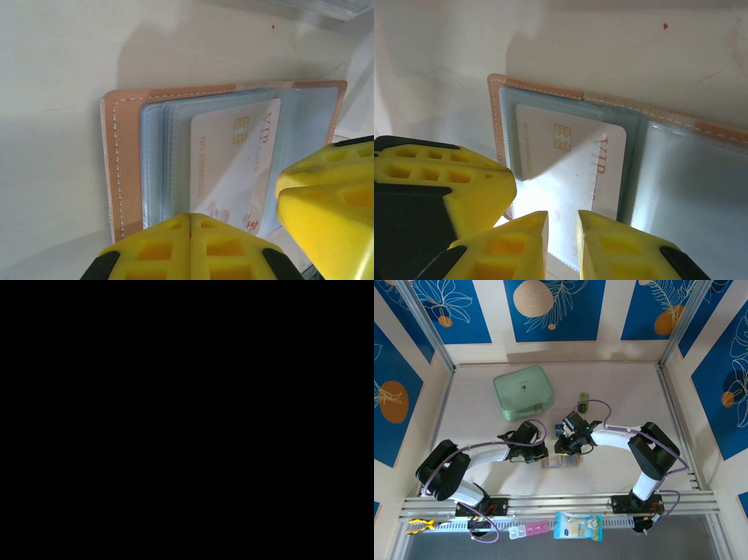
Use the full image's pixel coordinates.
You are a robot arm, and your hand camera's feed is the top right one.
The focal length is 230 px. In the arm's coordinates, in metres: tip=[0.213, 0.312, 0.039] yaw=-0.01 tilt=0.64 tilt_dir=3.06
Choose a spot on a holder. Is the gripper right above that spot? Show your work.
Holder: at (544, 88)
Spot straight below the gripper: (586, 199)
Offset right in the picture ≈ -0.029 m
Offset up in the picture ≈ 0.047 m
Picture right, in the arm's axes = (cos(yaw), sin(yaw)) = (cos(-0.01), sin(-0.01)) = (1.000, -0.010)
Picture up, in the arm's axes = (-sin(yaw), cos(yaw)) = (0.010, 1.000)
Move = offset right · picture right + offset up · picture up = -0.029 · (1.000, -0.010) + 0.047 · (0.010, 1.000) = (-0.029, 0.047) m
Goal = tip + move = (0.213, 0.312) + (-0.029, 0.047) = (0.184, 0.359) m
Distance to move = √((-0.029)² + 0.047²) = 0.055 m
Lined up (within 0.02 m)? 0.055 ≥ 0.02, so no
